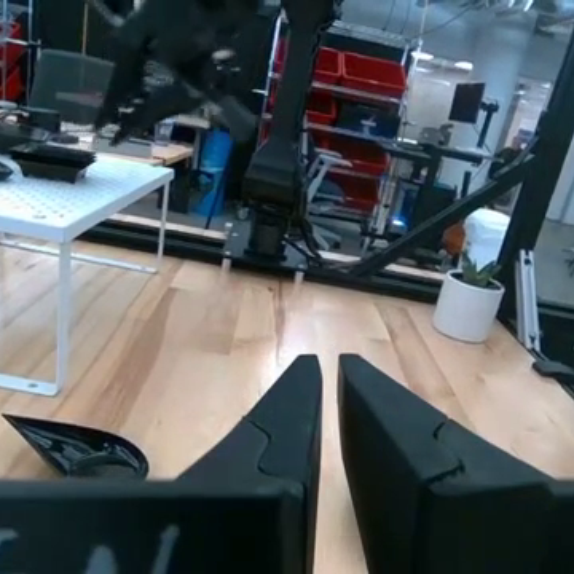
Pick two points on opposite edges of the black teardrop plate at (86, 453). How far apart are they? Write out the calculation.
Physical span ≈ 7.4 cm
Edge pixels: (29, 443), (147, 463)
Span in pixels = √((147 − 29)² + (463 − 443)²) = 120 px
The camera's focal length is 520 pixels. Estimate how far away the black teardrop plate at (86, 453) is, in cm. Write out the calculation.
Distance from the camera = focal length × physical span ÷ span in pixels = 520 × 7.4 ÷ 120 = 32.1 cm
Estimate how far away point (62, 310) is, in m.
0.378
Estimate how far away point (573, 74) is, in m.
0.678
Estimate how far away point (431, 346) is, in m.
0.627
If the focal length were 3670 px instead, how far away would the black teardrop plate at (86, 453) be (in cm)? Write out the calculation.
Distance from the camera = focal length × physical span ÷ span in pixels = 3670 × 7.4 ÷ 120 = 226.3 cm
